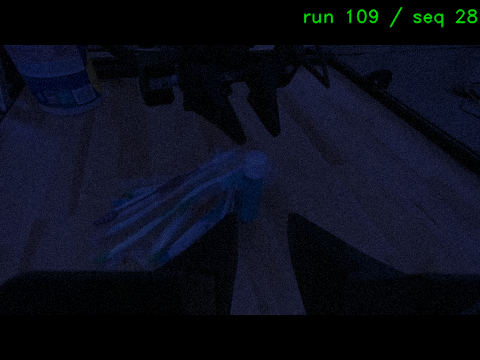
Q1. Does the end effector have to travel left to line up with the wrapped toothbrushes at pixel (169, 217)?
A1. Yes.

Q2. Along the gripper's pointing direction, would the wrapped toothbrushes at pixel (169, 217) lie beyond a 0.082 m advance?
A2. Yes.

